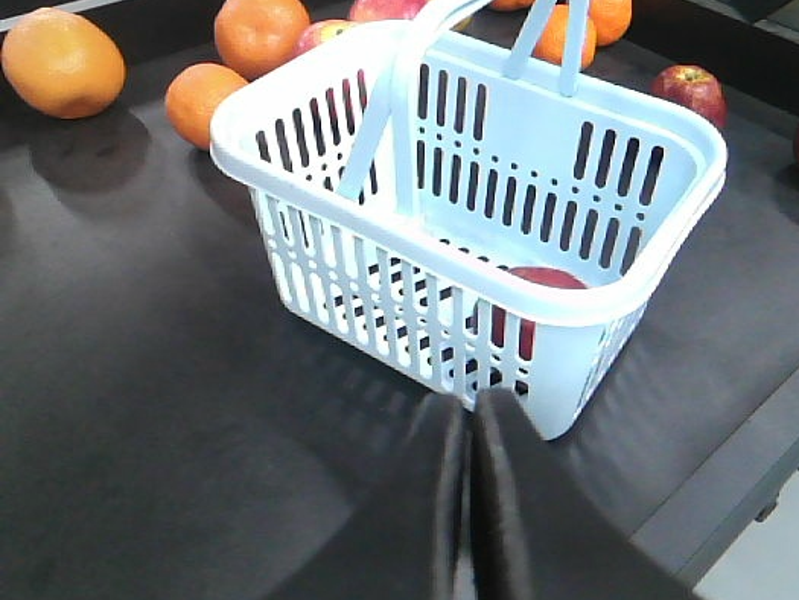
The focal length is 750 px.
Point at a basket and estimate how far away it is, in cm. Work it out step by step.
Position in the image: (352, 279)
Edge pixels: (301, 316), (682, 108)
Span in the image = √((682 - 301)² + (316 - 108)²) = 434 px
True span ≈ 28.0 cm
Distance = focal length · true span / span in the image = 750 · 28.0 / 434 = 48.4 cm
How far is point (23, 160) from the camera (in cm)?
65.4
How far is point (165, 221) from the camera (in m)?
0.60
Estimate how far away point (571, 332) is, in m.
0.38
